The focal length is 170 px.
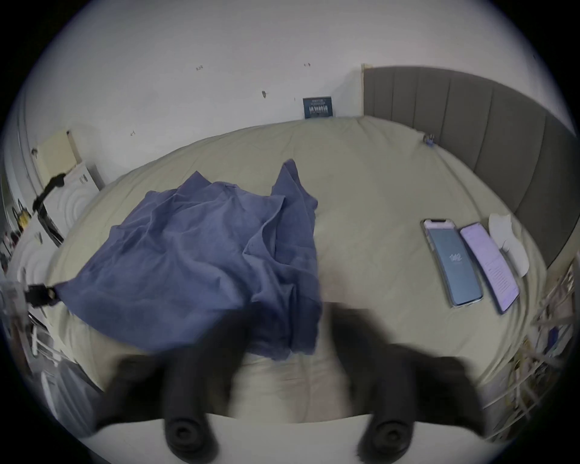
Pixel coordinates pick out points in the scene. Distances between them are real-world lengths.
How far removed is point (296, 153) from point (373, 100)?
67.8cm

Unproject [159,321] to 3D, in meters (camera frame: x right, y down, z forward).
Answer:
(-0.184, 0.125, 0.172)

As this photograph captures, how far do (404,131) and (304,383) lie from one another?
702 mm

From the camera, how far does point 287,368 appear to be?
0.128 m

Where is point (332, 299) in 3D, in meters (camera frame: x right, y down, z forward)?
(0.045, 0.072, 0.172)

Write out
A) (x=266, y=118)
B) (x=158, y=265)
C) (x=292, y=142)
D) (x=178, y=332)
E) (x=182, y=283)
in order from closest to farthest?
1. (x=178, y=332)
2. (x=182, y=283)
3. (x=158, y=265)
4. (x=292, y=142)
5. (x=266, y=118)

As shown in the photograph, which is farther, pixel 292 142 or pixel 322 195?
pixel 292 142

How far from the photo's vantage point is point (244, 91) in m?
0.758

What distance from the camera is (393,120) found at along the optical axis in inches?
22.05

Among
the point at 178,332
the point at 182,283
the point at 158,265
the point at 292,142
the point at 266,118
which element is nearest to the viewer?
the point at 178,332

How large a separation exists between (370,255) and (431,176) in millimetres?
285

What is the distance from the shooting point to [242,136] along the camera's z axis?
0.664 m

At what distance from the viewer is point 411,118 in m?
0.448

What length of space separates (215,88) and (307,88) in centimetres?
54.8

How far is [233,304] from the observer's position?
184 millimetres

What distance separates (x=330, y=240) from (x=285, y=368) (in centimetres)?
16.2

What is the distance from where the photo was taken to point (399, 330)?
0.446ft

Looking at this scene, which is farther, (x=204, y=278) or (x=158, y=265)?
(x=158, y=265)

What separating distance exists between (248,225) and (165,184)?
15.67 inches

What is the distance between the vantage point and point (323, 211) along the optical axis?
0.260 metres

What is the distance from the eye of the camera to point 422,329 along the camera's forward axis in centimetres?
12.9

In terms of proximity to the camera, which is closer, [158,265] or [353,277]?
[353,277]

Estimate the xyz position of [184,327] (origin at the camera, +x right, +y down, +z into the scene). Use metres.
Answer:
(-0.136, 0.122, 0.171)
